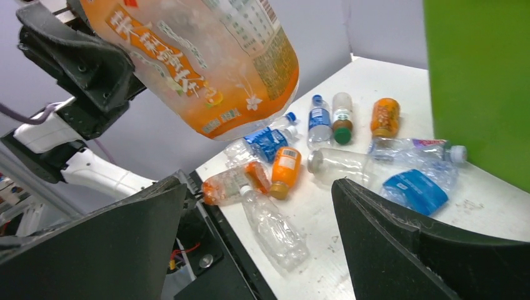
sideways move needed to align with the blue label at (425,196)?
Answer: right by 28.5 centimeters
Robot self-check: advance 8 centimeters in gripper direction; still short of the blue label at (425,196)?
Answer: yep
